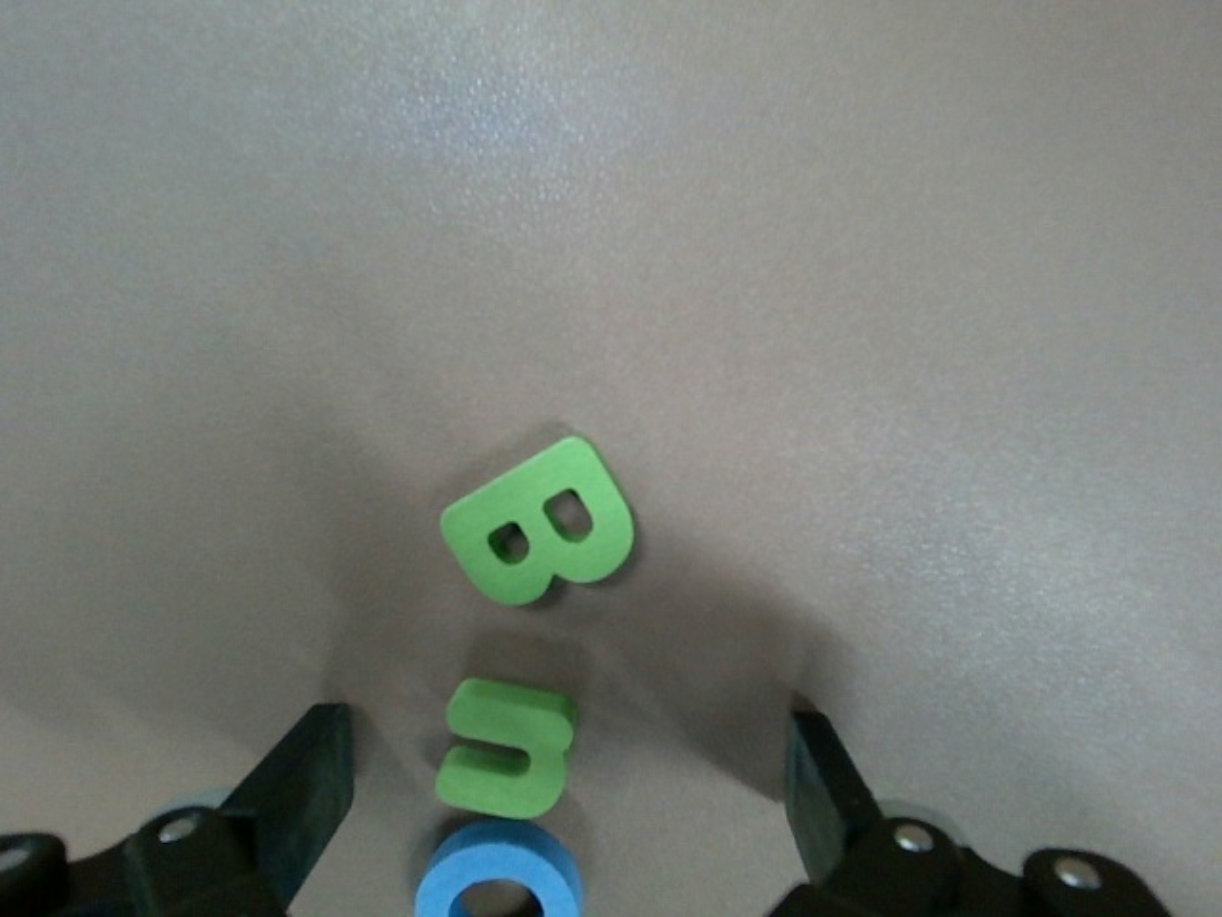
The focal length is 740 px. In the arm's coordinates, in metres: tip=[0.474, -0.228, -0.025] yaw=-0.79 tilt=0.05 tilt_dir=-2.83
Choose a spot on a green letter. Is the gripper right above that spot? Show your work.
Green letter: at (510, 505)
Spot straight below the gripper: (570, 746)
Gap right in the image ≈ -0.006 m
Gap up in the image ≈ 0.059 m
Image right, in the arm's axes = (cos(yaw), sin(yaw)) = (cos(-0.79), sin(-0.79)) = (0.704, -0.710)
Image up, in the arm's axes = (-sin(yaw), cos(yaw)) = (0.710, 0.704)
Move = gap right × image right + gap up × image up = -0.006 × (0.704, -0.710) + 0.059 × (0.710, 0.704) = (0.038, 0.046) m
Goal = tip + move = (0.474, -0.228) + (0.038, 0.046) = (0.512, -0.182) m
Length of the move = √(0.038² + 0.046²) = 0.060 m
Lined up (within 0.02 m)? 0.060 ≥ 0.02, so no
